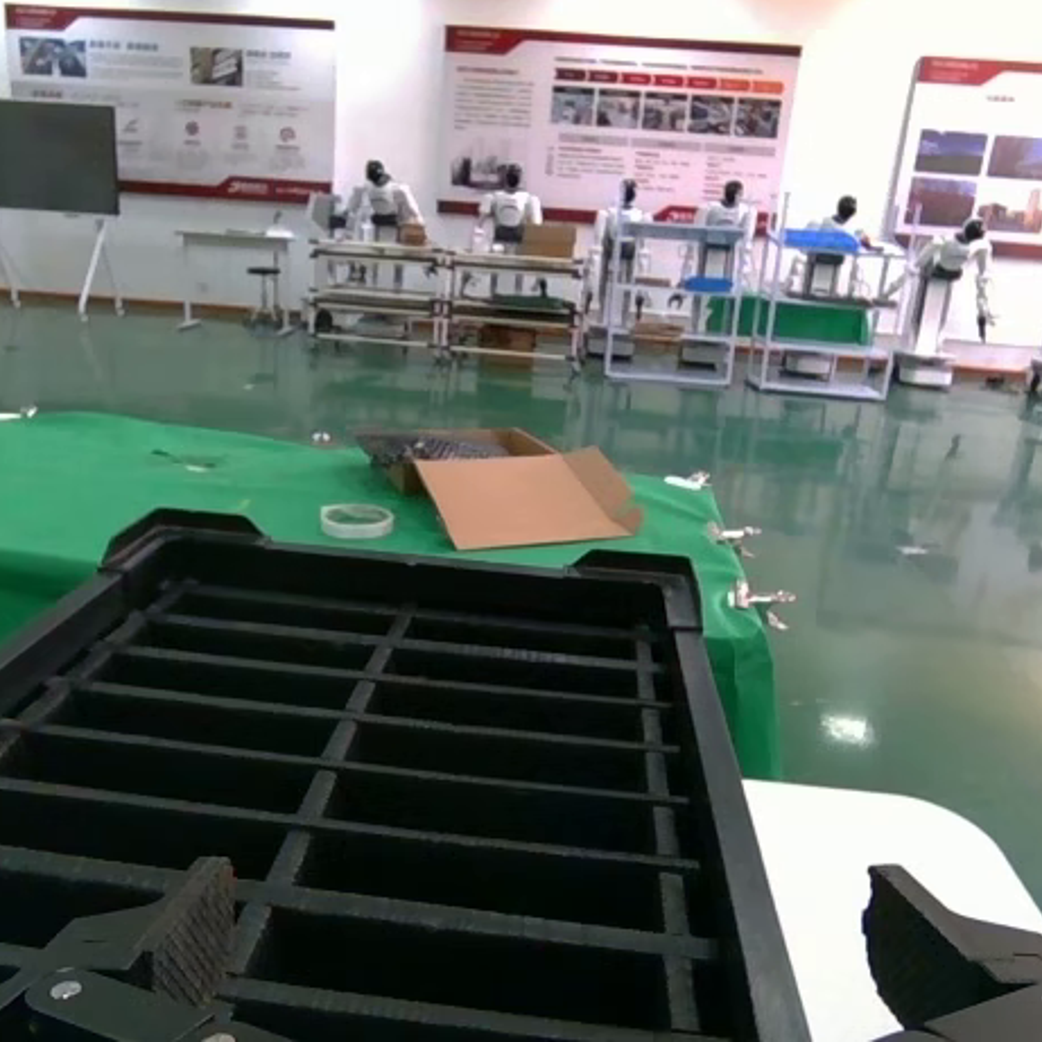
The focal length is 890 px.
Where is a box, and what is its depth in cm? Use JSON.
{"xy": [532, 498], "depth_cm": 99.0}
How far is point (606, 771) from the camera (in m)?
0.397
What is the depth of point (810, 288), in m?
5.647
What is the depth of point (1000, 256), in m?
5.960
